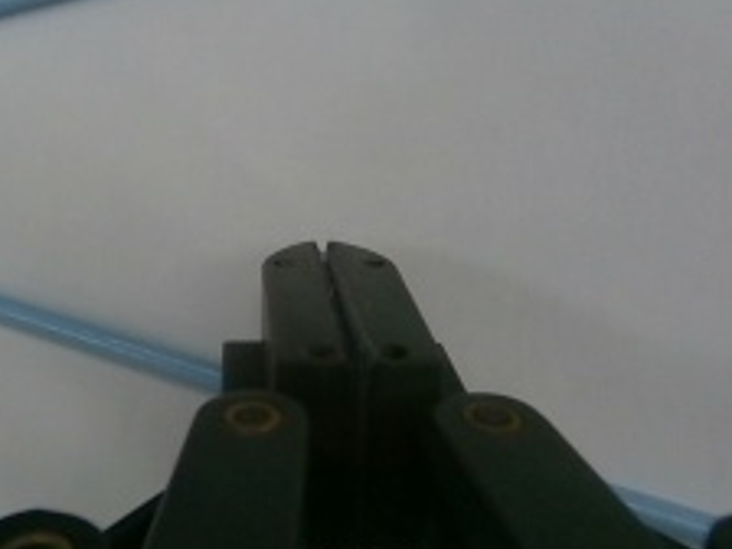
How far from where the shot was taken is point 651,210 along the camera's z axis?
0.374 ft

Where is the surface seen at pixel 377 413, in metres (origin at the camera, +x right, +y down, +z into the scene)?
(0.001, 0.014, 0.075)

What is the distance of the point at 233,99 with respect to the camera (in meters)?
0.12

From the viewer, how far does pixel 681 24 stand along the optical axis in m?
0.12

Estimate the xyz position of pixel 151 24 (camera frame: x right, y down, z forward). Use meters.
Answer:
(-0.039, -0.046, 0.126)

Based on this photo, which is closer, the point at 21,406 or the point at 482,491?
the point at 482,491

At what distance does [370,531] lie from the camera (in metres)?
0.08

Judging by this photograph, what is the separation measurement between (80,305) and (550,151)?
0.08 meters

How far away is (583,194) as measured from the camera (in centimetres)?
11.5

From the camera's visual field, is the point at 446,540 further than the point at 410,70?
No

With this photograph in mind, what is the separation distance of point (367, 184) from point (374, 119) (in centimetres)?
1.1

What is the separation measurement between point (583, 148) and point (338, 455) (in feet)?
0.22

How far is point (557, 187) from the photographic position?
116 millimetres

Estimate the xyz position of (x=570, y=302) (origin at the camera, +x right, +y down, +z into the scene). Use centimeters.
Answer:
(3.0, 0.4, 11.2)

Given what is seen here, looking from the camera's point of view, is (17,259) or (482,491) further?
(17,259)

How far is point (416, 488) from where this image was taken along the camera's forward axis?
3.03 inches

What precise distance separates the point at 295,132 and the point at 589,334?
5.6 centimetres

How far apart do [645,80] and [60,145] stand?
0.324ft

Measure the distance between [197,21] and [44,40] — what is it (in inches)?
1.20

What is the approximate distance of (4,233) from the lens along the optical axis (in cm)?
12.1

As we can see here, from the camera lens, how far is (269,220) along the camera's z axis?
0.12 m
